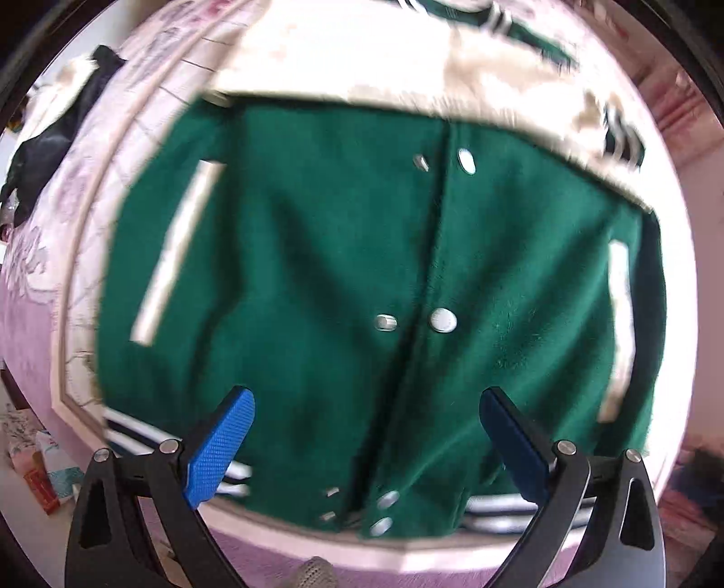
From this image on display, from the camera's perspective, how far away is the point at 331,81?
0.156 m

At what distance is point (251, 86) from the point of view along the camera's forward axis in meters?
0.157
